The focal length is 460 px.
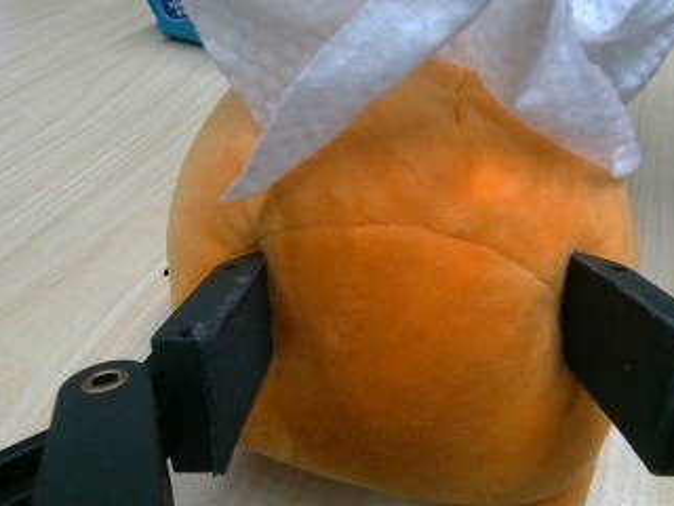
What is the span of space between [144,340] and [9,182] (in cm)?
12.8

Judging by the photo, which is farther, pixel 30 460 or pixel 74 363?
pixel 74 363

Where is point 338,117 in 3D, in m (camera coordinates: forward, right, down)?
(0.081, 0.000, -0.024)

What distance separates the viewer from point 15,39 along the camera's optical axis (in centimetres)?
34.8

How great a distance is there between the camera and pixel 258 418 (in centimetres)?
10.0

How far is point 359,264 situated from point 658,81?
306 millimetres

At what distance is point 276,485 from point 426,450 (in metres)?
0.062

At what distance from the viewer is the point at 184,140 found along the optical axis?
0.250 metres

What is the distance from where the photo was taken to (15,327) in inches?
6.82

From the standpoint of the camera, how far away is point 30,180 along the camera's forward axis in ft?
0.764

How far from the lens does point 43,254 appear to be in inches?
7.78

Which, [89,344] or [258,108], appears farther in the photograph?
[89,344]

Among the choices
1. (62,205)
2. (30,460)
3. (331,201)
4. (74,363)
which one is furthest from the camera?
(62,205)

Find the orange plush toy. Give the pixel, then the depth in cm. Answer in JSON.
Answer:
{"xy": [415, 317], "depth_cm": 8.2}

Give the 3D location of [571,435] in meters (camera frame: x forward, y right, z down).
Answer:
(0.088, 0.048, 0.037)

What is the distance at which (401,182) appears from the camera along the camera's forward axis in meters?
0.084

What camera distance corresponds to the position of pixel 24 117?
10.73 inches
